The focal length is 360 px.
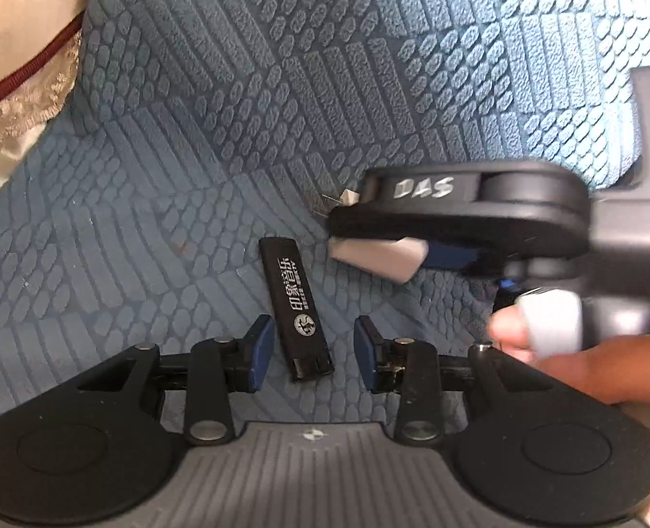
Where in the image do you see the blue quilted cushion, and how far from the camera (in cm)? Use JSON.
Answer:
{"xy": [364, 84], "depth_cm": 17.5}

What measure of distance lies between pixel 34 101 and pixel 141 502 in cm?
19.4

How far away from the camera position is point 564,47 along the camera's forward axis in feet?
0.452

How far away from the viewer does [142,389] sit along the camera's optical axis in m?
0.072

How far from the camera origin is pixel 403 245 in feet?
0.631

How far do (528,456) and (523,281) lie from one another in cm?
8.4

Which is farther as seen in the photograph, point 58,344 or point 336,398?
point 336,398

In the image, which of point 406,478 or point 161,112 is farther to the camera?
point 161,112

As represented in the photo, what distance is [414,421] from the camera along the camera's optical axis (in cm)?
6.6

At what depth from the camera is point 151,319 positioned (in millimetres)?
147

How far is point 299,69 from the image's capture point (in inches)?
6.71

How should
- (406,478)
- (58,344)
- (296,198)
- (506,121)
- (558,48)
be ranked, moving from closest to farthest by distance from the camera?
(406,478), (58,344), (558,48), (506,121), (296,198)

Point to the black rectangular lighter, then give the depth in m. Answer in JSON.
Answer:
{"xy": [297, 309], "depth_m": 0.182}

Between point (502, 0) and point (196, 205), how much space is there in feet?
0.660

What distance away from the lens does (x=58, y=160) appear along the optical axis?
154mm

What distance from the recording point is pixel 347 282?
216mm

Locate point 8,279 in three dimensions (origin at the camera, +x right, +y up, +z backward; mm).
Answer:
(-142, -10, -115)

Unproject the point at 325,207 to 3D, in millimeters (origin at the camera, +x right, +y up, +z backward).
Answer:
(0, 36, -229)
